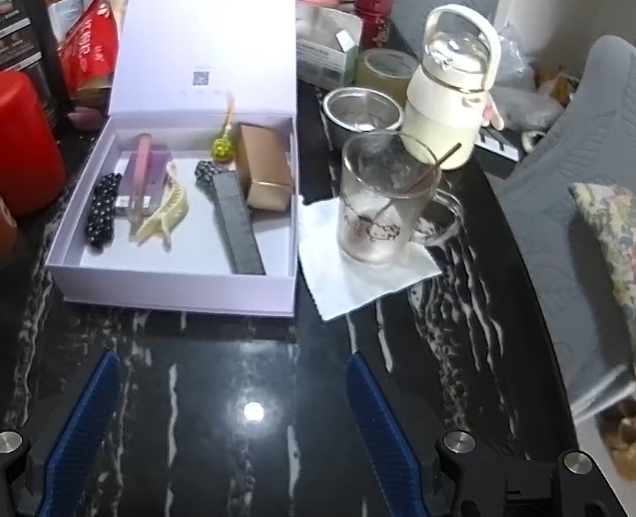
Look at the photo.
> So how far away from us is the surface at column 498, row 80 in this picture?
~183.5 centimeters.
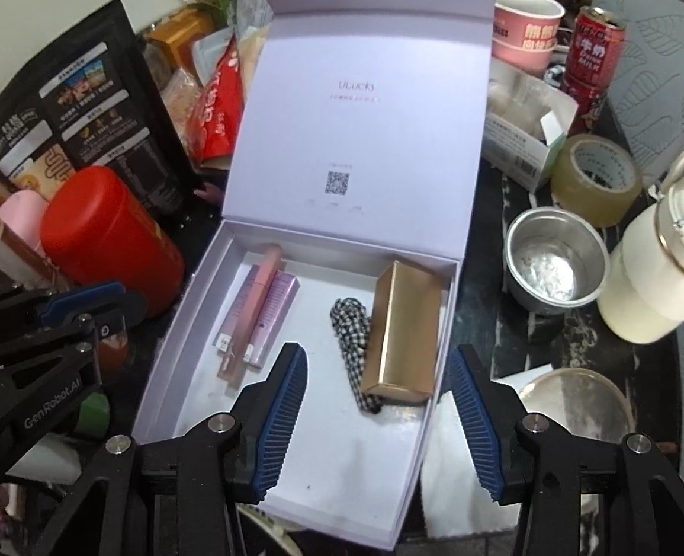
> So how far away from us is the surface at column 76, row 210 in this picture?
~24.6 centimeters.
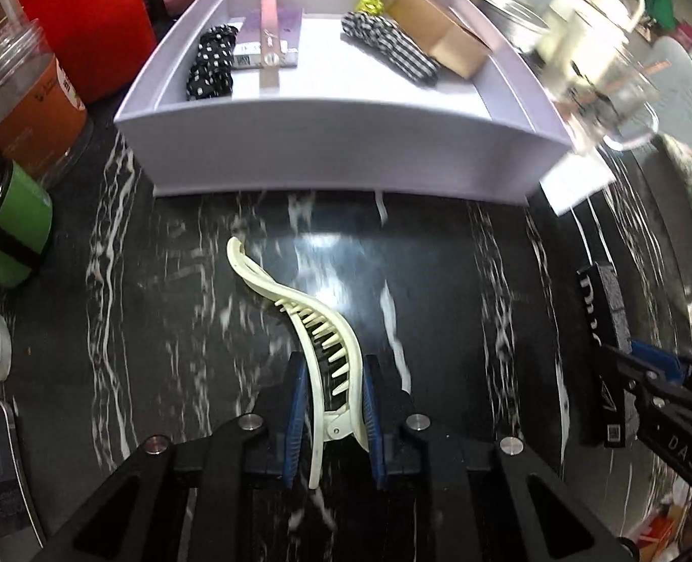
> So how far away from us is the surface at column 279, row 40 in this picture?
~15.3 centimeters.
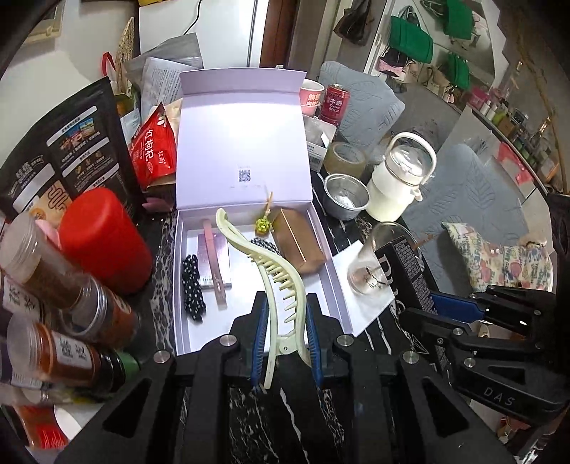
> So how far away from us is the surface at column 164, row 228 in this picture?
~35.2 centimeters.
